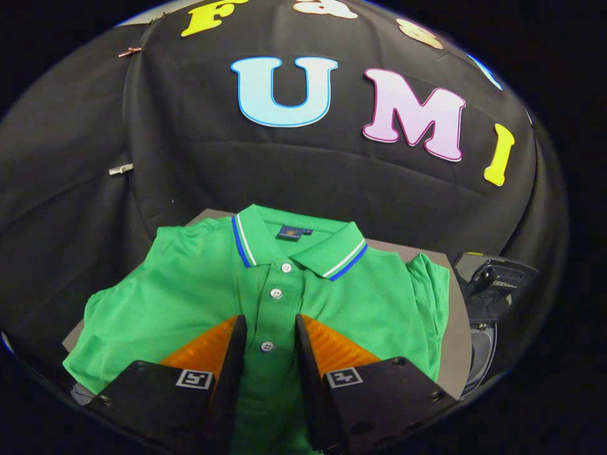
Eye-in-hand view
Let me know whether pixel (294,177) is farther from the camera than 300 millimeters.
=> Yes
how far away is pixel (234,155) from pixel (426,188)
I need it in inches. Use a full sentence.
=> Going straight from pixel (426,188) to pixel (234,155) covers 27.7 inches.
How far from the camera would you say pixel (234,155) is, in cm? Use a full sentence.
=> Seen from the camera, pixel (234,155) lies at a depth of 61.8 centimeters.
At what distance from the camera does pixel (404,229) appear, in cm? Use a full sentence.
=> From where the picture was taken, pixel (404,229) is about 76.5 centimeters away.
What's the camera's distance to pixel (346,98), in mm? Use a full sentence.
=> The distance from the camera to pixel (346,98) is 494 millimeters.
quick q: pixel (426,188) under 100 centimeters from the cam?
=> Yes
